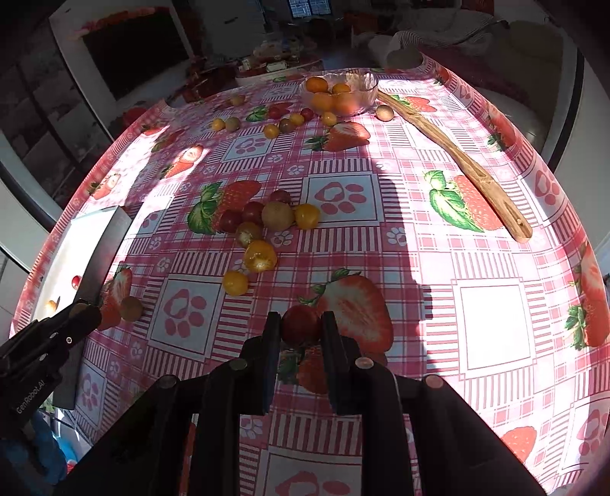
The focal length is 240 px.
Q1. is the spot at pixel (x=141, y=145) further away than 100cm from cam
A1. no

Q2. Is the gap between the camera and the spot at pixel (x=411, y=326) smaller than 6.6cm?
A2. no

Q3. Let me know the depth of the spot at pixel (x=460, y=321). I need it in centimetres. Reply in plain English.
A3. The distance between the lens and the spot at pixel (x=460, y=321) is 13.2cm.

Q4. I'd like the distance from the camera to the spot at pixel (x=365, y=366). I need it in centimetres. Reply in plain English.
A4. The range from the camera to the spot at pixel (x=365, y=366) is 7.1cm.

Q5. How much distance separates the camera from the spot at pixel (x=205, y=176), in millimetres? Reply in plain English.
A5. From where the picture was taken, the spot at pixel (x=205, y=176) is about 282mm away.

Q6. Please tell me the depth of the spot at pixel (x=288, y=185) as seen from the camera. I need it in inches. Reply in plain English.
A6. From the viewpoint of this photo, the spot at pixel (x=288, y=185) is 9.2in away.

